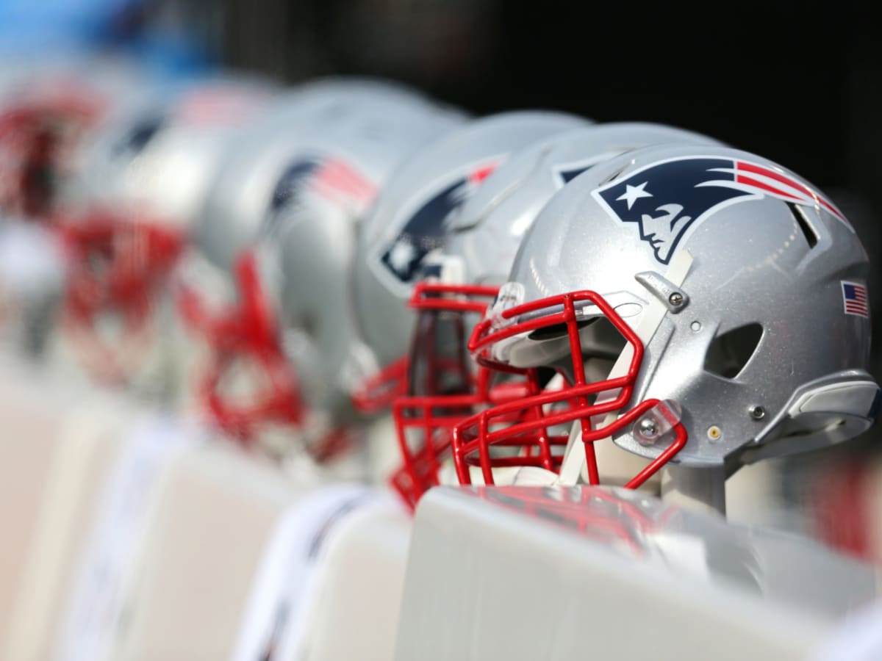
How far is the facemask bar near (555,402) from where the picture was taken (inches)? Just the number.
50.9

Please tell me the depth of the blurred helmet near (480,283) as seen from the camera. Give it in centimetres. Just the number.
150.3

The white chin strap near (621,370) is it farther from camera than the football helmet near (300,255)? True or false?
False

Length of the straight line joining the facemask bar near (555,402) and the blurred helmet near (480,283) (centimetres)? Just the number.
22.7

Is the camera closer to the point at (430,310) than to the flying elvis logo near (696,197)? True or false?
False

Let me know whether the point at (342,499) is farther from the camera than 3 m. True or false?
False

